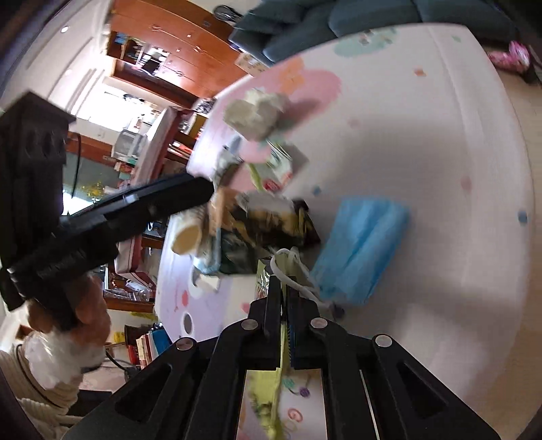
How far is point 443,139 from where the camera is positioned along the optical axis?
0.136 m

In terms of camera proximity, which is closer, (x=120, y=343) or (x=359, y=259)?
(x=359, y=259)

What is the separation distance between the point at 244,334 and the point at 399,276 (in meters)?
0.138

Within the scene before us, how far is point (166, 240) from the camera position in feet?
1.714

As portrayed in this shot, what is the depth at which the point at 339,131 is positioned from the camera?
0.719 feet

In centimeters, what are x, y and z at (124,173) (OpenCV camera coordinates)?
(-146.0, -55.0, 148.3)

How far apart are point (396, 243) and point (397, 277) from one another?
0.029 m

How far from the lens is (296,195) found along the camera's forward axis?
0.795 ft

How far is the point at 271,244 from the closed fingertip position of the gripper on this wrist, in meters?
0.074

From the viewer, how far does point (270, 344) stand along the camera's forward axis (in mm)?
72

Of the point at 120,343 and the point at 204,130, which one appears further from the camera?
the point at 120,343

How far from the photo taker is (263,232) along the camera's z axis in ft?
0.623

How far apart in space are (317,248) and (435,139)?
165 mm

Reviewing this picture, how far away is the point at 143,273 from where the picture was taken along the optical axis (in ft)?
3.819

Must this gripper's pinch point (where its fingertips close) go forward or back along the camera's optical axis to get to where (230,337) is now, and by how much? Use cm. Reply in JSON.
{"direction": "back", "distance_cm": 6.0}

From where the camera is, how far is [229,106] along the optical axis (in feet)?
0.785

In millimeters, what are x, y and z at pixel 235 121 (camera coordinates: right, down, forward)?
(-61, -153, 253)

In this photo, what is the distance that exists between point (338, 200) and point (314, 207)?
30 mm

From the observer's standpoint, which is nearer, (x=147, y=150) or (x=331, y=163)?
(x=331, y=163)

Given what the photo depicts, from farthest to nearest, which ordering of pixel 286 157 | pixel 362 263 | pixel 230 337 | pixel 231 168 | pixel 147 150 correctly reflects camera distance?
pixel 147 150, pixel 231 168, pixel 286 157, pixel 362 263, pixel 230 337

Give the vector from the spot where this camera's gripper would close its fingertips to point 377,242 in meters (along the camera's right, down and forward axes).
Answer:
(0.075, -0.028, 0.019)

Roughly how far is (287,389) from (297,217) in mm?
195

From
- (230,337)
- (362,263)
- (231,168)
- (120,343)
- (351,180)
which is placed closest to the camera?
(230,337)

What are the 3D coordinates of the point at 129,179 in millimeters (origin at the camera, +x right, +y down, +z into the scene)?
(-1339, -469, 1453)

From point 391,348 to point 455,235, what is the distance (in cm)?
12.4

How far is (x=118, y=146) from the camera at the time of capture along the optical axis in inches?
53.78

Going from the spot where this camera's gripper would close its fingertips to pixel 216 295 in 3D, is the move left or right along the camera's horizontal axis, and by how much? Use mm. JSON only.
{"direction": "left", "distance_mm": 101}
